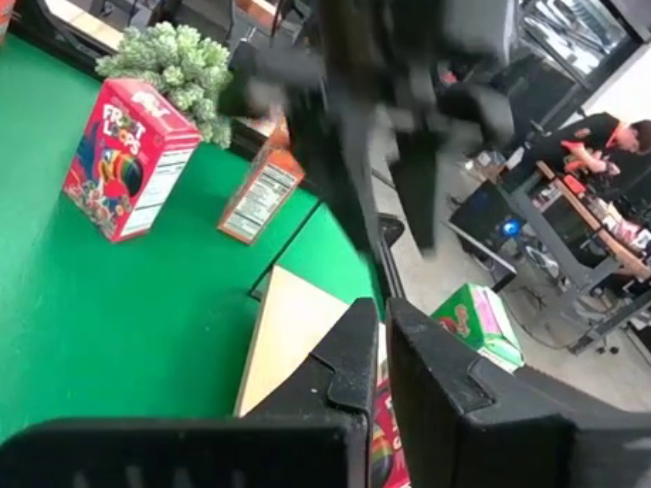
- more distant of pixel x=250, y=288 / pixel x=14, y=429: pixel x=250, y=288
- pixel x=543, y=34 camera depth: 4.7 m
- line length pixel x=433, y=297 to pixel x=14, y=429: 2.5 m
